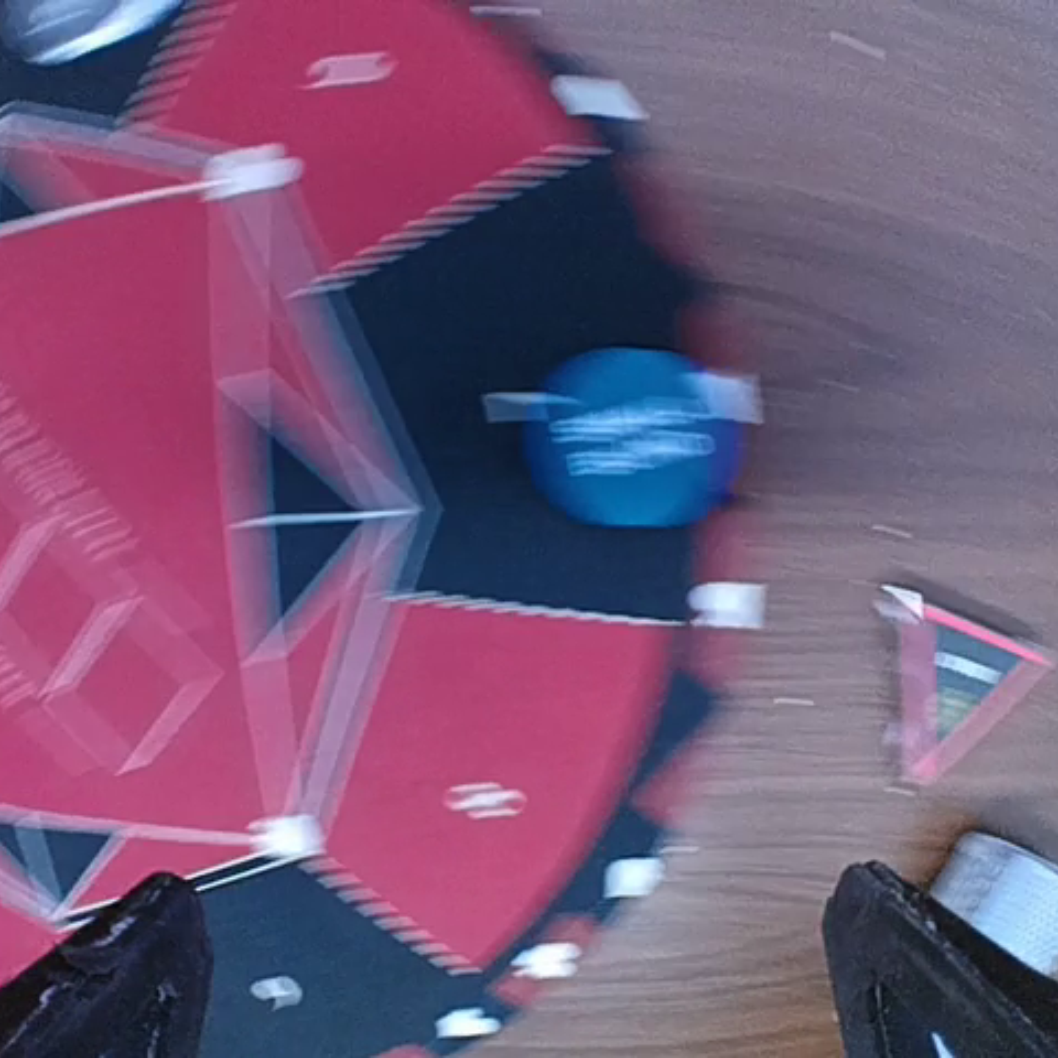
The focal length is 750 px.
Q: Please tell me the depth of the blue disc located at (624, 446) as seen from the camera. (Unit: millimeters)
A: It's roughly 198 millimeters from the lens.
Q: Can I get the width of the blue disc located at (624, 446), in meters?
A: Roughly 0.059 meters.
